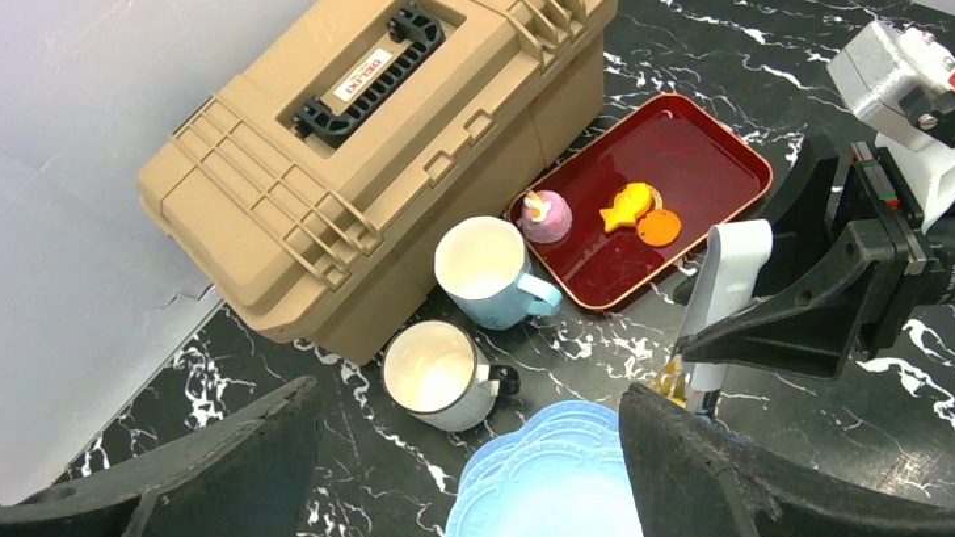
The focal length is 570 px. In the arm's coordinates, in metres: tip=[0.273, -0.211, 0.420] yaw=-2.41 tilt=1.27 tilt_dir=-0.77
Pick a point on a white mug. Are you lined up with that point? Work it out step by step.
White mug: pixel (444, 384)
Where the gripper would land, going straight down: (551, 476)
Offset right in the picture ≈ -0.102 m
Offset up in the picture ≈ 0.096 m
Picture right, in the arm's axes = (cos(yaw), sin(yaw)) = (cos(-2.41), sin(-2.41)) = (-0.744, -0.668)
Picture up, in the arm's axes = (-sin(yaw), cos(yaw)) = (0.668, -0.744)
Move = offset right * picture right + offset up * picture up = -0.102 * (-0.744, -0.668) + 0.096 * (0.668, -0.744) = (0.140, -0.003) m
New position = tip + move = (0.273, -0.211) + (0.140, -0.003) = (0.413, -0.214) m
Distance to move = sqrt(0.140^2 + (-0.003)^2) = 0.140 m
Lined up (within 0.02 m)? 0.140 >= 0.02, so no
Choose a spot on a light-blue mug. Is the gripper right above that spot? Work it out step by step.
Light-blue mug: pixel (482, 261)
Where the gripper would land, going straight down: (551, 476)
Offset right in the picture ≈ -0.064 m
Offset up in the picture ≈ 0.200 m
Picture right, in the arm's axes = (cos(yaw), sin(yaw)) = (cos(-2.41), sin(-2.41)) = (-0.744, -0.668)
Picture up, in the arm's axes = (-sin(yaw), cos(yaw)) = (0.668, -0.744)
Move = offset right * picture right + offset up * picture up = -0.064 * (-0.744, -0.668) + 0.200 * (0.668, -0.744) = (0.181, -0.106) m
New position = tip + move = (0.273, -0.211) + (0.181, -0.106) = (0.454, -0.317) m
Distance to move = sqrt(0.181^2 + (-0.106)^2) = 0.210 m
Lined up (within 0.02 m)? 0.210 >= 0.02, so no
